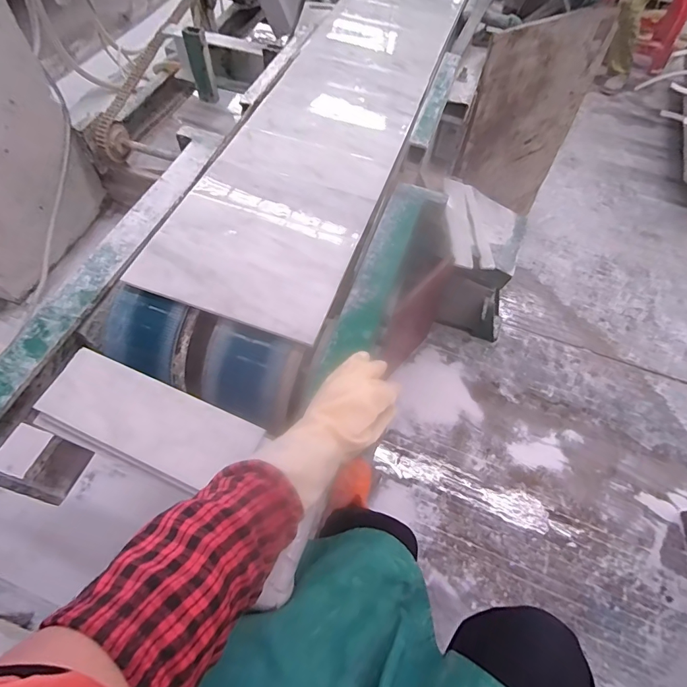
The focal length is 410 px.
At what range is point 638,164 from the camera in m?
1.94

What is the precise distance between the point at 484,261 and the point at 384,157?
51.2 centimetres

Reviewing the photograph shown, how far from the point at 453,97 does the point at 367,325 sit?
0.72 meters

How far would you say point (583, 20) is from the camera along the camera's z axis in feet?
3.69

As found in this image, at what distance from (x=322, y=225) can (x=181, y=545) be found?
0.53 m

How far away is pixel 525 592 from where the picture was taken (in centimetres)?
108.1

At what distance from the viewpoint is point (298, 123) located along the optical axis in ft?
2.68

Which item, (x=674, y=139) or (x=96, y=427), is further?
(x=674, y=139)

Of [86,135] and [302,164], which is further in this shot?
[86,135]

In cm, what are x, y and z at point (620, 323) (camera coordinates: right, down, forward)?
(101.8, -7.4, 152.0)

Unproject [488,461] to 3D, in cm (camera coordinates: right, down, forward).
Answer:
(43.8, 35.8, 125.4)

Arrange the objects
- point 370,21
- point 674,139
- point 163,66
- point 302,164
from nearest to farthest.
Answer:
point 302,164 → point 370,21 → point 163,66 → point 674,139

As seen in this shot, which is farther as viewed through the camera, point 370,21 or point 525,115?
point 525,115

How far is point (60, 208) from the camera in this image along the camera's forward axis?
4.633 feet

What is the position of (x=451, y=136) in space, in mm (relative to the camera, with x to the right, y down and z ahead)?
(314, -602, 1206)

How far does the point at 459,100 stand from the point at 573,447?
40.84 inches

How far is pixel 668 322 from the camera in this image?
152.8cm

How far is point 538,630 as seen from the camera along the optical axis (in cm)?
46.0

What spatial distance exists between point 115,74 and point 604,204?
2.45m

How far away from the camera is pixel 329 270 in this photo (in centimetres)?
63.9

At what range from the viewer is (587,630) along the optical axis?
1.05 meters

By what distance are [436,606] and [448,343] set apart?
2.558 ft

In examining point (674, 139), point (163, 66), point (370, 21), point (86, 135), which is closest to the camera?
point (370, 21)
